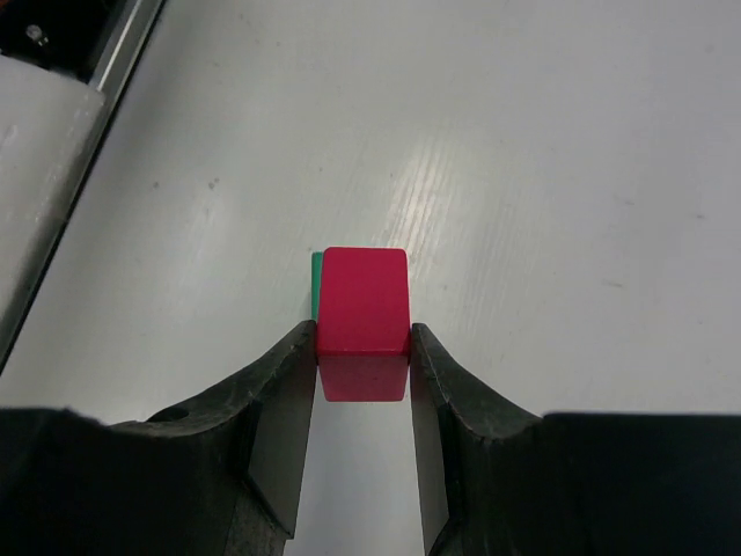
Operator: With the gripper opened to 1 cm, will the red block fit between the fingers?
Robot: no
Operator: What would the red block measure tip to tip in centimetres? Leave out the unit.
Robot: 5.6
Operator: From where this photo was taken, how far away is the red block in centimetres? Leave out the unit.
Robot: 14.7
